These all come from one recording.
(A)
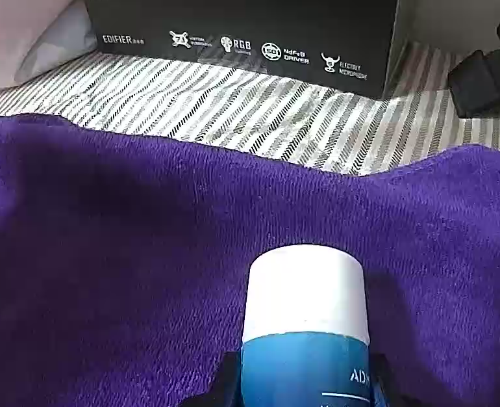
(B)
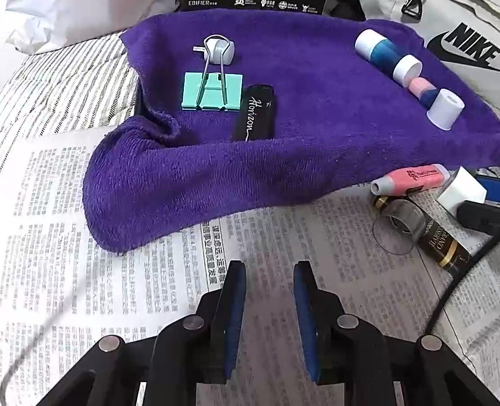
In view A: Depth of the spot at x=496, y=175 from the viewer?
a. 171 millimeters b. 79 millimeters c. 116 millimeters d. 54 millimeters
c
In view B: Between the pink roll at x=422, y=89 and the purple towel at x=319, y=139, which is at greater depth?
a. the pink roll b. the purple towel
a
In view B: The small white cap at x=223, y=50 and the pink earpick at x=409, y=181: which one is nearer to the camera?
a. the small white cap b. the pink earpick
b
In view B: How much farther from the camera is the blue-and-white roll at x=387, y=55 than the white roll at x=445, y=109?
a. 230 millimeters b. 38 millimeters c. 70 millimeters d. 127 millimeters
b
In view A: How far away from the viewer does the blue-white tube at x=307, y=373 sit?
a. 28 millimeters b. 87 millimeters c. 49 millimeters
b
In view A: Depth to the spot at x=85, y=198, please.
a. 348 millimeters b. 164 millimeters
b
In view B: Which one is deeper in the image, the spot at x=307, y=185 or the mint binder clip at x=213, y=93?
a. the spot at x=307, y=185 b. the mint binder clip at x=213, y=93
b
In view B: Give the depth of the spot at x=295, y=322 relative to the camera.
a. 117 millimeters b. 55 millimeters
a
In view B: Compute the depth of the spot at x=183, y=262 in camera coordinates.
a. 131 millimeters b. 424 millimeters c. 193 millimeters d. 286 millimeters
a
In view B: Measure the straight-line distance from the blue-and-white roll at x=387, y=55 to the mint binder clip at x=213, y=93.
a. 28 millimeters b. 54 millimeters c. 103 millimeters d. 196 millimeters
d
